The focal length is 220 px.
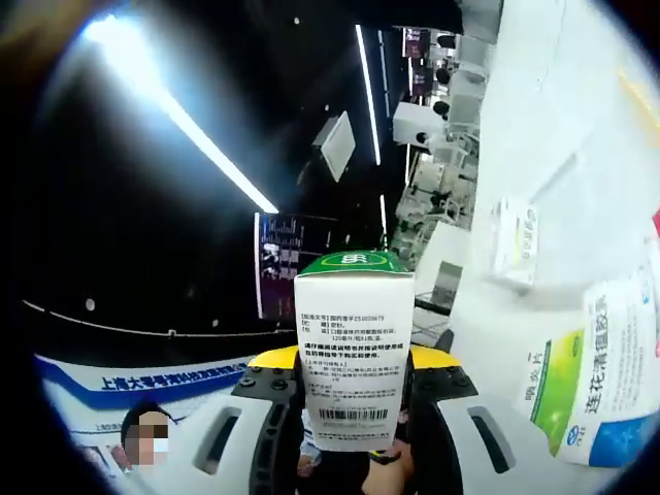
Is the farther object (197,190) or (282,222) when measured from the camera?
(197,190)

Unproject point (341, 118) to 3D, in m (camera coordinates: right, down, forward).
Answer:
(-0.101, -2.134, 3.033)

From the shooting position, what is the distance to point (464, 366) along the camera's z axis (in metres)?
0.285

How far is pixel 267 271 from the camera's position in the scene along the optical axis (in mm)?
958

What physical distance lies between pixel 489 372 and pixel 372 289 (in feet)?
0.810

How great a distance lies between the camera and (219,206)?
205.4cm

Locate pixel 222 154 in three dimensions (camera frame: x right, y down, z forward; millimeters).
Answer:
(-1041, -803, 1456)

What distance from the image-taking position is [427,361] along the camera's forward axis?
84 mm

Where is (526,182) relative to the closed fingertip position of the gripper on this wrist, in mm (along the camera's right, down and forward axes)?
(267, -163, 116)

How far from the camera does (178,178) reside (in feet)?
4.945

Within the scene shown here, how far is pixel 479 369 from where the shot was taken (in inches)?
9.15

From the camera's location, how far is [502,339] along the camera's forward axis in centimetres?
20.7

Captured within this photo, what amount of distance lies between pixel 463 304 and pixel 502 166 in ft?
1.061

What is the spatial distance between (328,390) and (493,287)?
322 mm

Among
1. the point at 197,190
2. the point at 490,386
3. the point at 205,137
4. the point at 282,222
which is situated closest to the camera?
the point at 490,386

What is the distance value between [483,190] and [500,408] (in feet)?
1.819

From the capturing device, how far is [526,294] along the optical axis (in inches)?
7.43

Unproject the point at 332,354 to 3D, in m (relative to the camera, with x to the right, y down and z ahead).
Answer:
(-0.007, 0.045, 0.088)

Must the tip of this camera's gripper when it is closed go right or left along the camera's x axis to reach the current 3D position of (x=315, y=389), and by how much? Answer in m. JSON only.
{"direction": "left", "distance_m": 0.027}

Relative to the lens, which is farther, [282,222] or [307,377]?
[282,222]

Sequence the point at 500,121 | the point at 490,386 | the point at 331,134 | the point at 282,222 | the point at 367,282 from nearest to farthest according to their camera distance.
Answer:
the point at 367,282
the point at 490,386
the point at 500,121
the point at 282,222
the point at 331,134

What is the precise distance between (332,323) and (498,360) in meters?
0.241

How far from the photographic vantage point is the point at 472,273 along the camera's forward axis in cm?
43.4

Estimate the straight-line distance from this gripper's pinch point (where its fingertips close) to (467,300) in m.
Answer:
0.379

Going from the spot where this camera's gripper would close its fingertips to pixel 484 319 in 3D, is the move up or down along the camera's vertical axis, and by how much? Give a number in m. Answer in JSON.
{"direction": "down", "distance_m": 0.054}

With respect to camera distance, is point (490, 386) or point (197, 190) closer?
point (490, 386)

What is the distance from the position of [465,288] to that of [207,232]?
2438 mm
